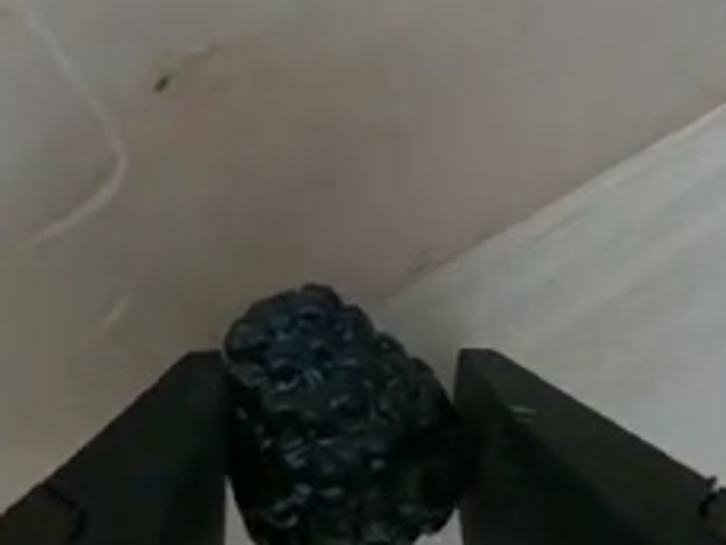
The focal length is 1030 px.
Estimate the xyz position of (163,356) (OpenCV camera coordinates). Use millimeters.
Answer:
(-20, 8, 101)

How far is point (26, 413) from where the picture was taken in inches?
3.91

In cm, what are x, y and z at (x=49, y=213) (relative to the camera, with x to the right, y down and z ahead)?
(-3.0, -0.6, 9.6)

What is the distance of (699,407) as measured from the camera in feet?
0.38

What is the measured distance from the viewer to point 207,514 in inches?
3.41

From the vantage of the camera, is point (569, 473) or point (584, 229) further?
point (584, 229)

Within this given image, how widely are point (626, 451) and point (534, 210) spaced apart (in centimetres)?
3.1

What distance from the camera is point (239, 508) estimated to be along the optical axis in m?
0.10

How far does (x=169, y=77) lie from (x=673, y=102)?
5.1 centimetres

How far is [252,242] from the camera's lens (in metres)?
0.10

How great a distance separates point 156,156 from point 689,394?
62mm

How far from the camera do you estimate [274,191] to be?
0.10 meters

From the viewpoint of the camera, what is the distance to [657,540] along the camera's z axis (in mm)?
69

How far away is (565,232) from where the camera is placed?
10.8 cm

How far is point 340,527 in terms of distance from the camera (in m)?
0.09

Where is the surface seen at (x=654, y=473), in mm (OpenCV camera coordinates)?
(21, 15, 80)

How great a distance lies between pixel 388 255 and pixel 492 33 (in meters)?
0.02

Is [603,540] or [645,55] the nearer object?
[603,540]

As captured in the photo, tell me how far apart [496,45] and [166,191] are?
0.115ft
